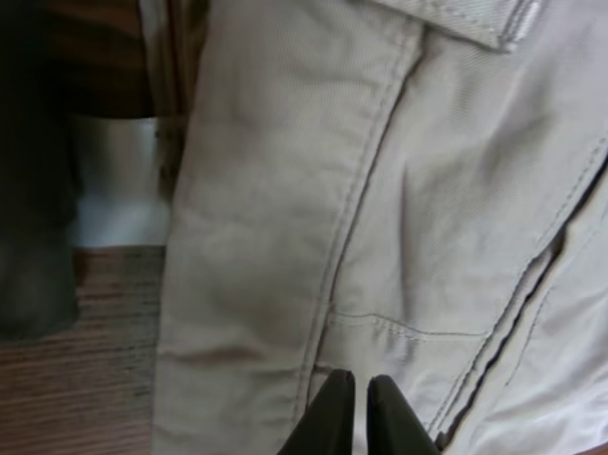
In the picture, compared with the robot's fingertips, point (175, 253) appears higher.
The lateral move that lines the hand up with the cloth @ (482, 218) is 29 mm to the right.
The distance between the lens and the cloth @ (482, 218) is 104 mm.
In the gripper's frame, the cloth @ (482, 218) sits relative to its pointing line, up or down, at 31 mm up.
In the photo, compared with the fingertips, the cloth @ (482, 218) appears higher.
